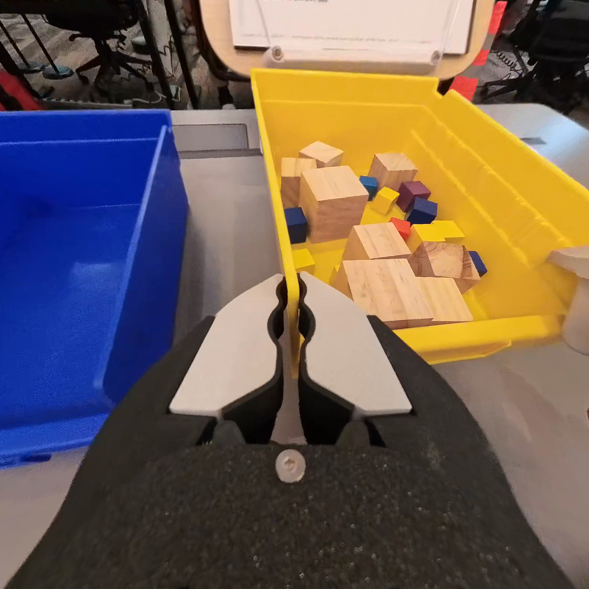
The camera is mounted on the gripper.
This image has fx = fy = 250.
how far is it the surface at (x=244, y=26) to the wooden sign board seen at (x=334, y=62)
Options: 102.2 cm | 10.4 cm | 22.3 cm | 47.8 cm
10.4 cm

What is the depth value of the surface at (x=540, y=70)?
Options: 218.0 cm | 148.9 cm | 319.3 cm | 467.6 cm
218.0 cm

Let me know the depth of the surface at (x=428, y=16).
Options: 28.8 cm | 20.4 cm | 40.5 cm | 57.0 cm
28.8 cm

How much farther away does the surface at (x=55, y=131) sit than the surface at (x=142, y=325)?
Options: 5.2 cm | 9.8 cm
9.8 cm

